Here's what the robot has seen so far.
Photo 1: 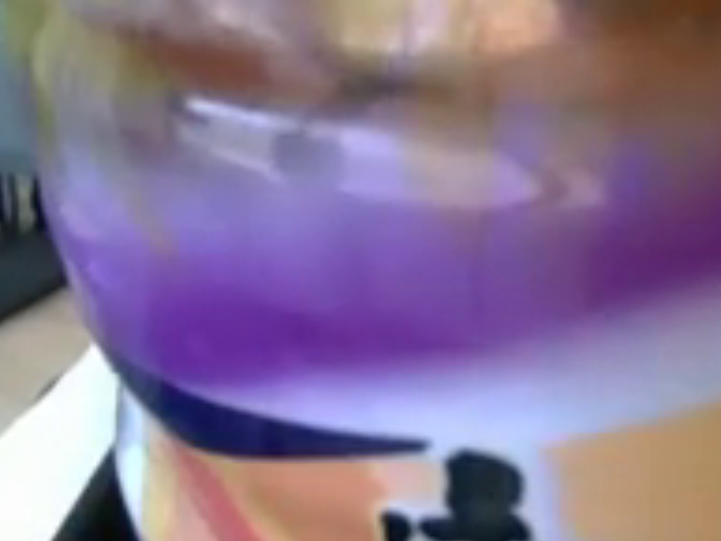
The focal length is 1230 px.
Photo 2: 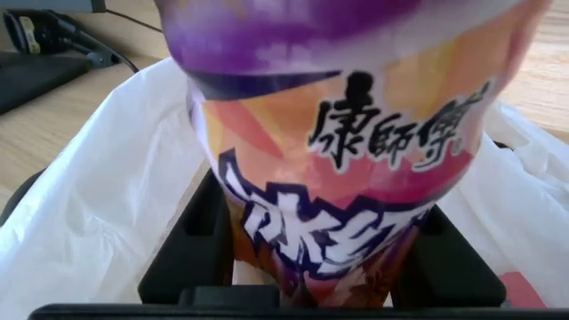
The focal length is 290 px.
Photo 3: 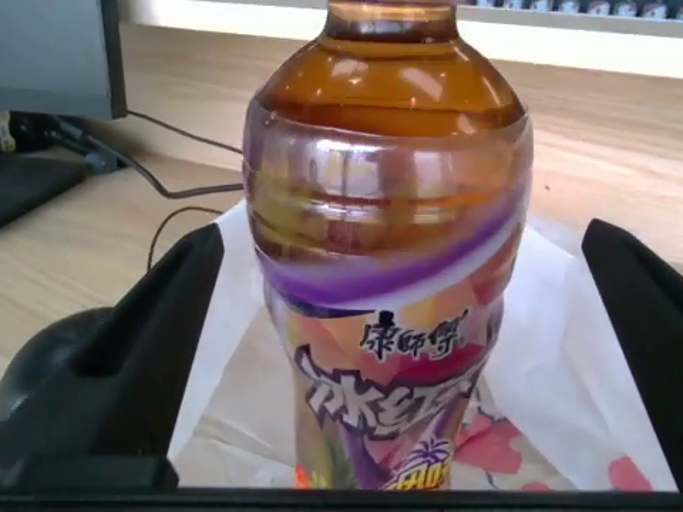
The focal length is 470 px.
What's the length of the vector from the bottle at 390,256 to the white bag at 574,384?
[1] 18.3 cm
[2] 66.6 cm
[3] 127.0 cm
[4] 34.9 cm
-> [1]
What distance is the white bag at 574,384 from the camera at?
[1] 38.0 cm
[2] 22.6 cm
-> [2]
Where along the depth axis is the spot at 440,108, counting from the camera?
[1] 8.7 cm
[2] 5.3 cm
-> [1]
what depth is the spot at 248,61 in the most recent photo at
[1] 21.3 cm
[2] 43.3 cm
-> [2]
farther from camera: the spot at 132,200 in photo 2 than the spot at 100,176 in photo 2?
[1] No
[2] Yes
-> [2]
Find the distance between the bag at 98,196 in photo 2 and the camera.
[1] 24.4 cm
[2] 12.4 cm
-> [2]
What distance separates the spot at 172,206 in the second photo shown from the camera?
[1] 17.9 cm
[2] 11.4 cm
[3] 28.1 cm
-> [1]
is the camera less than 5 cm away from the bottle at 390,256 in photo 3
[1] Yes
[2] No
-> [2]
